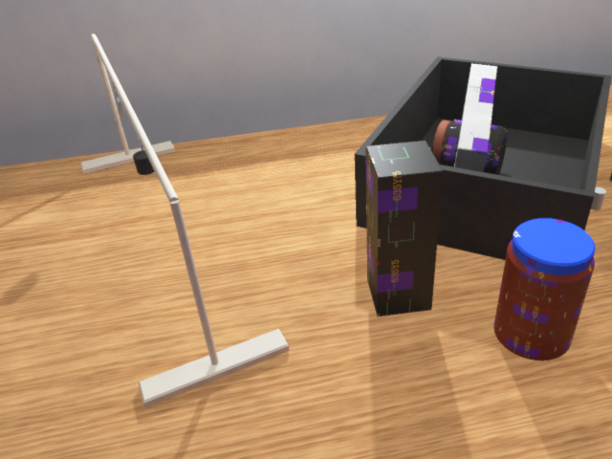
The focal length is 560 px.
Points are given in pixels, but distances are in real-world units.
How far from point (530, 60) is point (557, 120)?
0.35m

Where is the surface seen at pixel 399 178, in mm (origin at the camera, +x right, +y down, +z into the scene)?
(93, -51, 551)

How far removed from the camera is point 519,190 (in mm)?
663

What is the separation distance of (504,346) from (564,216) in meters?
0.18

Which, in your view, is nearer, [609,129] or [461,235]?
[461,235]

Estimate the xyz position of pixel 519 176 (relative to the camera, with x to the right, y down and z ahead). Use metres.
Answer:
(0.348, -0.086, 0.888)

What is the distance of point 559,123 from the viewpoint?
3.208ft

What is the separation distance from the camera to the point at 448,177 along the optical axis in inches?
27.47

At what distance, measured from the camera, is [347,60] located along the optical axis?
46.95 inches

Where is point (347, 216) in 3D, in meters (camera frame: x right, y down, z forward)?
(0.063, -0.019, 0.837)

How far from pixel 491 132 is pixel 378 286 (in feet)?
1.17

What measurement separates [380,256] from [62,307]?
0.41 meters

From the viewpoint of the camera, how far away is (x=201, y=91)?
117.8 cm

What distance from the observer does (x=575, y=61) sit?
50.63 inches

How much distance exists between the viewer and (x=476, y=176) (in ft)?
2.23

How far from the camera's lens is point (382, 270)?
2.034ft

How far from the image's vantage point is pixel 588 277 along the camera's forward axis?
52.6cm

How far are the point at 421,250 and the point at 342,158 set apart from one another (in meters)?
0.41

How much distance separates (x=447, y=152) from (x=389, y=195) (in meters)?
0.33
